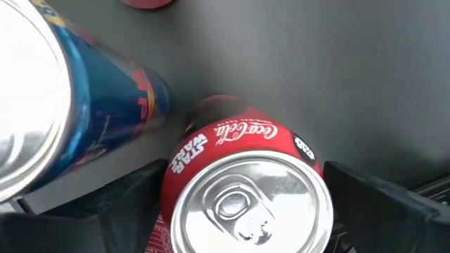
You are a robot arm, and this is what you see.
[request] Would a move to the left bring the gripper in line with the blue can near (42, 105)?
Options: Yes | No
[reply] Yes
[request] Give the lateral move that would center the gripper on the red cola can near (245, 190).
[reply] 3 millimetres to the left
